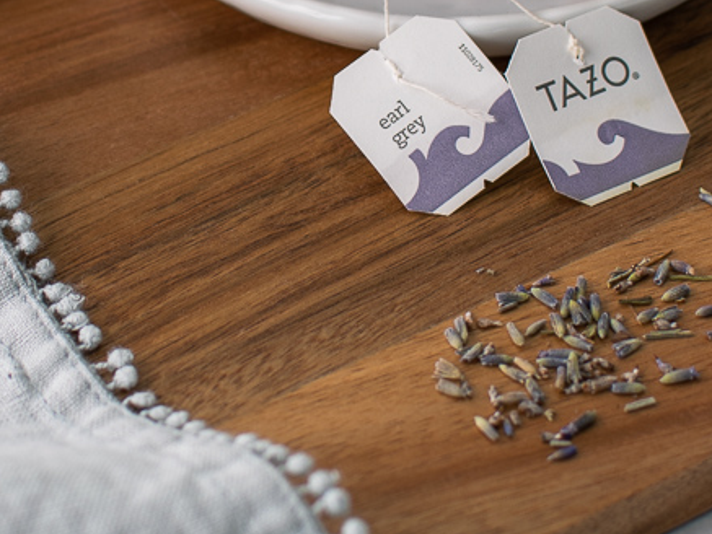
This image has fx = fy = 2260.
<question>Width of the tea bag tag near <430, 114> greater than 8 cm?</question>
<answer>no</answer>
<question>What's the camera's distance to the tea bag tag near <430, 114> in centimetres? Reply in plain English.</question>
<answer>It's about 39.1 cm away.</answer>
